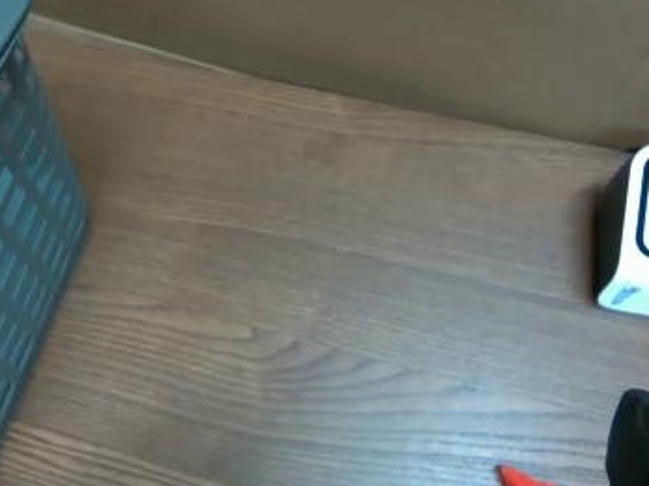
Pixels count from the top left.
Please tell me the depth of pixel 279,202 as seen from the camera. (in millimetres)
Answer:
567 mm
Tell me the distance from the camera to pixel 485,290. (in millimetres)
Answer:
543 mm
Pixel 517,352 — depth, in millimetres?
Answer:
522 mm
Please tell me whether pixel 595,38 or pixel 10,15 is farther from the camera.
Answer:
pixel 595,38
How far does the camera sit from pixel 122,83, in millimetres?
Answer:
616 mm
Tell me the distance from the camera to pixel 148,81. (in millimetres)
Answer:
618 mm
How distant is pixel 595,38 from pixel 279,202, in millimetres?
Answer:
299 mm
